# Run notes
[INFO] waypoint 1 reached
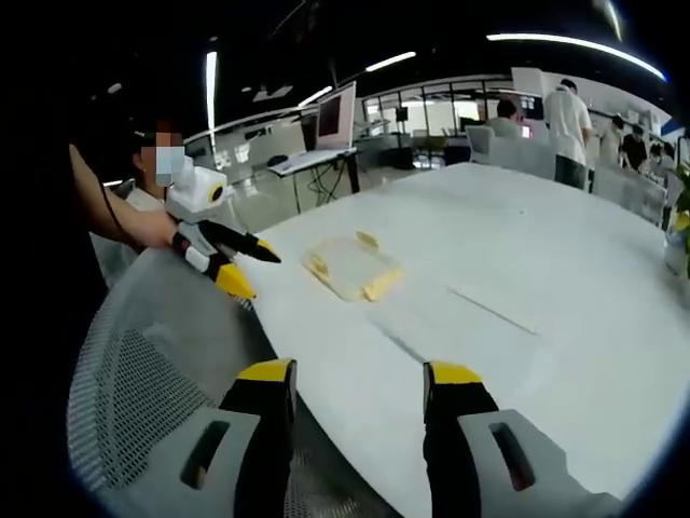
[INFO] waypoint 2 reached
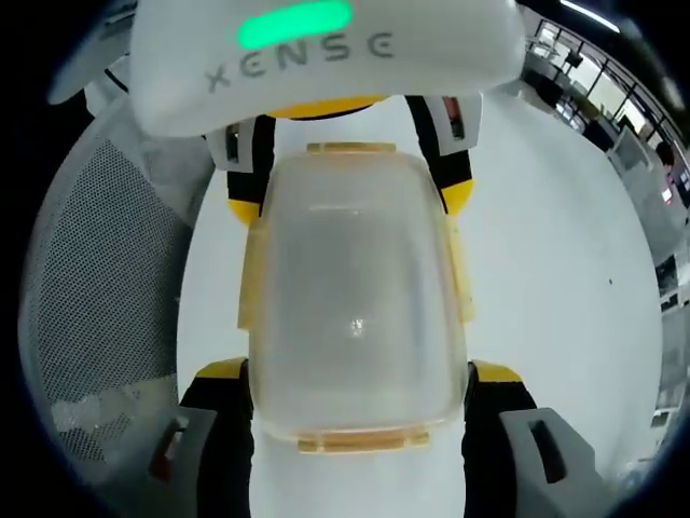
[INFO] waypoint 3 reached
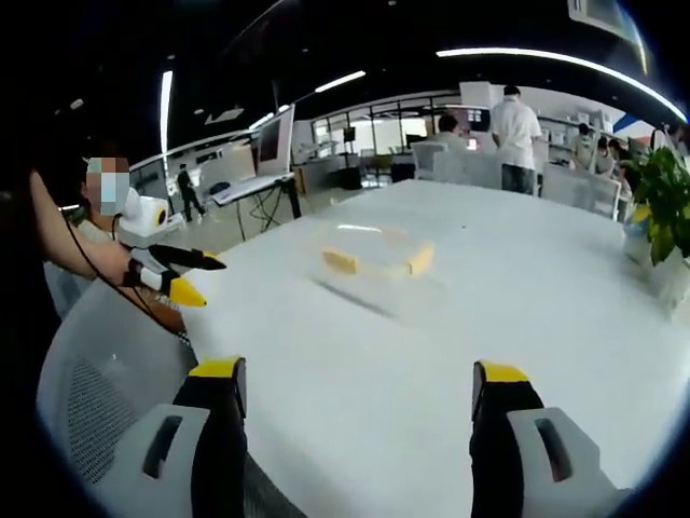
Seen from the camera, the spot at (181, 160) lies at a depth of 364.8cm.
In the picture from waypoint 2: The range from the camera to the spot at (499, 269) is 19.2cm.
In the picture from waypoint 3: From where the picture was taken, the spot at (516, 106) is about 160.2cm away.
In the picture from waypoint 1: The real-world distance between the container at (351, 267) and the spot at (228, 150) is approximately 520.5cm.
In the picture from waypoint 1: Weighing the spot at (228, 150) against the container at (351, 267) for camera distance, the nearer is the container at (351, 267).
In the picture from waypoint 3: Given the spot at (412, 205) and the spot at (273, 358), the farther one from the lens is the spot at (412, 205).
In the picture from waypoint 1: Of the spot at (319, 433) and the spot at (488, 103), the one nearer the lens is the spot at (319, 433).
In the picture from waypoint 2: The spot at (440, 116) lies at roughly 7.7cm from the camera.
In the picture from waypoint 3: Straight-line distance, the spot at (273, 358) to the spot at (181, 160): 559.4cm.
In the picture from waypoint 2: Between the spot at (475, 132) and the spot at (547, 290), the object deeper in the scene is the spot at (547, 290).
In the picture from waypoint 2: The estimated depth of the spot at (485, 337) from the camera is 16.9cm.
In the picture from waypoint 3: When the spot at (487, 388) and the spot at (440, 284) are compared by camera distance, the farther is the spot at (440, 284).
